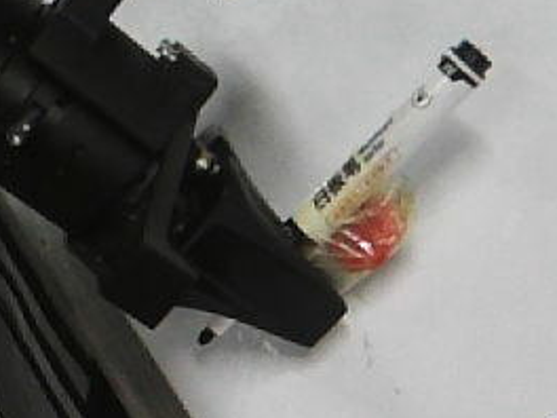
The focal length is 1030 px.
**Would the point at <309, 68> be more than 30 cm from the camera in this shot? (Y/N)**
Y

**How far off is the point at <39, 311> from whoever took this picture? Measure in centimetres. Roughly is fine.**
Approx. 63 cm

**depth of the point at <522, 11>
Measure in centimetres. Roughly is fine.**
Approx. 38 cm

